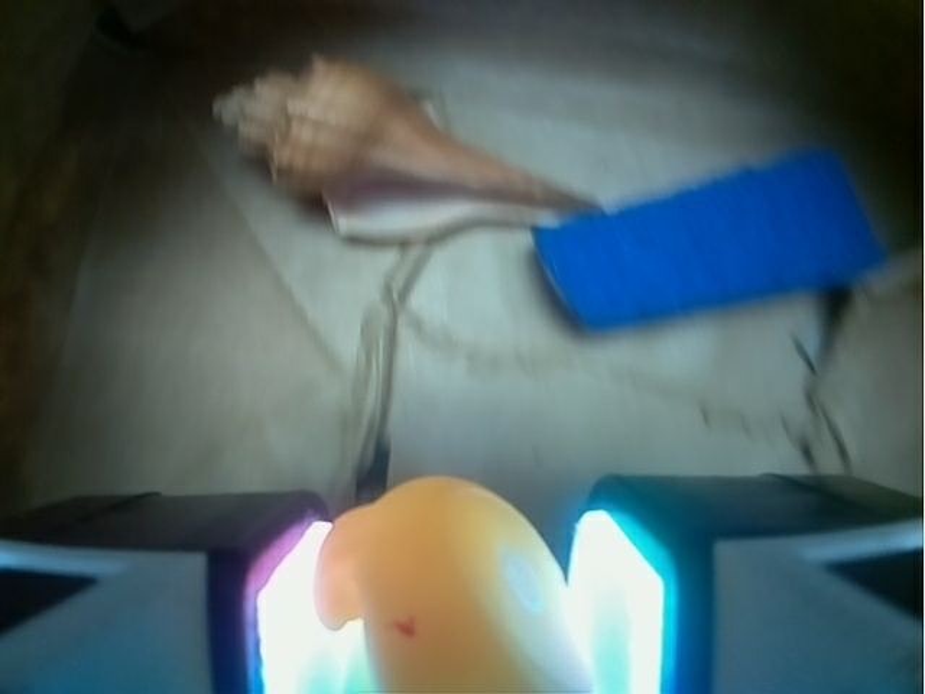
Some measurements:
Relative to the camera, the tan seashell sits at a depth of 9.8 cm.
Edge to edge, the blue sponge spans 2.5 cm.
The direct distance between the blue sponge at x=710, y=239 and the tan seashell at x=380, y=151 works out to 6.9 cm.
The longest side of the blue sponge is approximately 6.6 cm.
